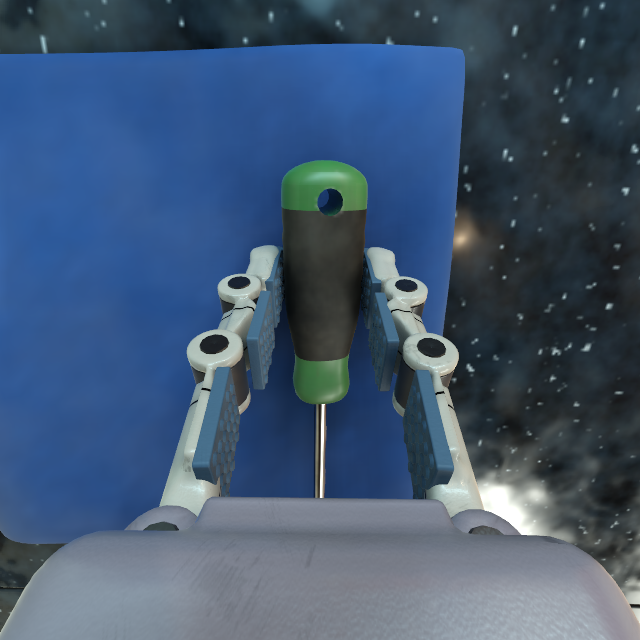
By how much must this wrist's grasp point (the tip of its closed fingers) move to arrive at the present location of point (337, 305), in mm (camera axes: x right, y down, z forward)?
(6, 5, -3)

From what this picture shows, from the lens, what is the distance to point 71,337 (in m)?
0.192

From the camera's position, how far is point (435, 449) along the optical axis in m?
0.073

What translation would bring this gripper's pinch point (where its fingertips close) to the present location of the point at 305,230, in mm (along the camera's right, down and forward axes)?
(-6, -21, -15)

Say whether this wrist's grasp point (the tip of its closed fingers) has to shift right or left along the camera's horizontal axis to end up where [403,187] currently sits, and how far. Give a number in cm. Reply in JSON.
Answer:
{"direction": "right", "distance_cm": 3.7}

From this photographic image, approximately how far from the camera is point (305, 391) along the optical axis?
15.5cm

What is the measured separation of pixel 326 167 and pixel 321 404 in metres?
0.104

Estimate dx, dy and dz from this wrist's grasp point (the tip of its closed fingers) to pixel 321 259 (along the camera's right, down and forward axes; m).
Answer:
(0.000, -0.011, -0.011)

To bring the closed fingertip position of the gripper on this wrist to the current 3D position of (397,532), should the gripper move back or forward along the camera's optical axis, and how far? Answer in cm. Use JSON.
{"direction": "back", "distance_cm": 9.0}

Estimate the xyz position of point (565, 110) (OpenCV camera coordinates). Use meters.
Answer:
(0.120, -0.103, 0.172)

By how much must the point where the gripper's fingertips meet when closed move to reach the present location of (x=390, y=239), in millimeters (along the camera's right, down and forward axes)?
(33, -28, 29)

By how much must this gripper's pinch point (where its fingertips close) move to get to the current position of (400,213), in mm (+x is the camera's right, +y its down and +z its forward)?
(37, -39, 25)

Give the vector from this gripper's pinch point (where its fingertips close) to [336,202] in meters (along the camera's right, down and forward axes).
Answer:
(0.005, -0.034, -0.007)

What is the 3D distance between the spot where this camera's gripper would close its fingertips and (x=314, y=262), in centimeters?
1.5

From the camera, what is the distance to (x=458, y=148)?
159 mm

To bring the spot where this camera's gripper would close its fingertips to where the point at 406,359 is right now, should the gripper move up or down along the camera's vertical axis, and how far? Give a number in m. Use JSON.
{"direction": "down", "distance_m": 0.021}

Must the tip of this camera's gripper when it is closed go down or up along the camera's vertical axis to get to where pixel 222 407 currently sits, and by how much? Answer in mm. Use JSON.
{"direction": "down", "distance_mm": 31}

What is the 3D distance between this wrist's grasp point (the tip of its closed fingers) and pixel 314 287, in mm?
7

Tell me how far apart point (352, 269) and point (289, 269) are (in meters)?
0.024

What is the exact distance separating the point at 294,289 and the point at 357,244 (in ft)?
0.096
